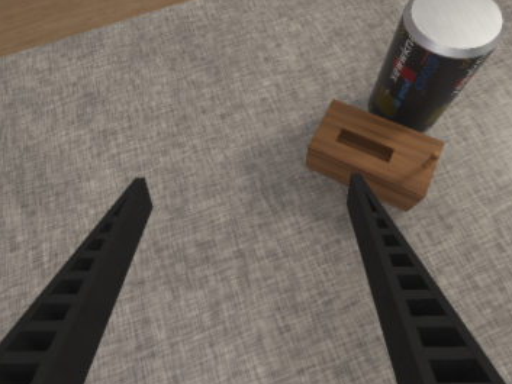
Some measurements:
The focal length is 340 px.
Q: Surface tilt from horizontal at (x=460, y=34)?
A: ~0°
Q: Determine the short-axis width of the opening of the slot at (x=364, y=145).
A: ~1.4 cm
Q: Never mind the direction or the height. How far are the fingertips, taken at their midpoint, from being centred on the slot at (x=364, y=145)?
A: ~11.2 cm
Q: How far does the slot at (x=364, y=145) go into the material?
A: ~1.7 cm
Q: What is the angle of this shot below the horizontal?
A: ~71°
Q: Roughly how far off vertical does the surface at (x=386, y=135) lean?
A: ~89°
